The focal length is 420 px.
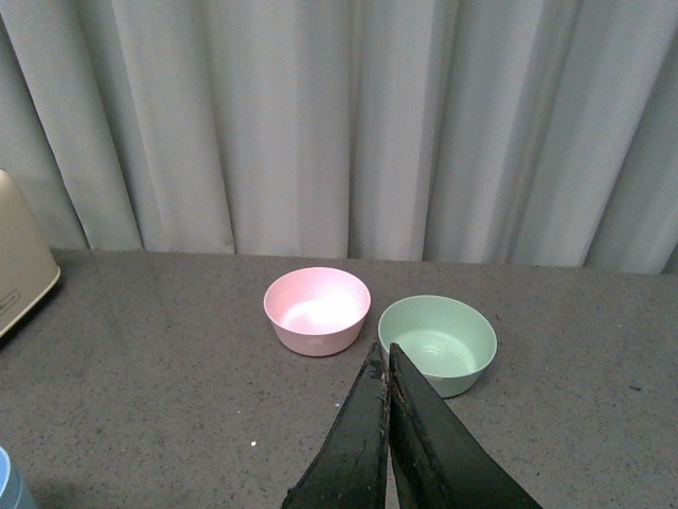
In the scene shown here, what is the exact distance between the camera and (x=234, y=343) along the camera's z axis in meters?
0.481

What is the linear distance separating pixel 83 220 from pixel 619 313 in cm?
74.7

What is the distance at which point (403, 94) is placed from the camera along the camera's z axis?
20.08 inches

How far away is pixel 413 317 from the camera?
18.90 inches

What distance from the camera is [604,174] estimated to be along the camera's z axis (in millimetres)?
556

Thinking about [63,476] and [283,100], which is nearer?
[63,476]

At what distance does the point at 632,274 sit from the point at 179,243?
67.0cm

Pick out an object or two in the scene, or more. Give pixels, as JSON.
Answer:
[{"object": "cups", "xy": [12, 483]}]

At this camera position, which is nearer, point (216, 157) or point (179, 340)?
point (179, 340)

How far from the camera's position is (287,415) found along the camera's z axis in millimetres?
400

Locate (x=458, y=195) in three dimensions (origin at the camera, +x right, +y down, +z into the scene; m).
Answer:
(0.172, -0.093, 0.611)

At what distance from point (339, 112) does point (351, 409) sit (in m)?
0.498

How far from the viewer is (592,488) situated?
1.122 feet

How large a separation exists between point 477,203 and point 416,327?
0.228 m

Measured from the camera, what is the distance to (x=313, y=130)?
526mm

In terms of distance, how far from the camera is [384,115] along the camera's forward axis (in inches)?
21.04

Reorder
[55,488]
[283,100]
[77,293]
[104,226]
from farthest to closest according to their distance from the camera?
[104,226] → [77,293] → [283,100] → [55,488]

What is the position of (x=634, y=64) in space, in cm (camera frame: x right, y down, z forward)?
(34.0, -22.6, 48.3)
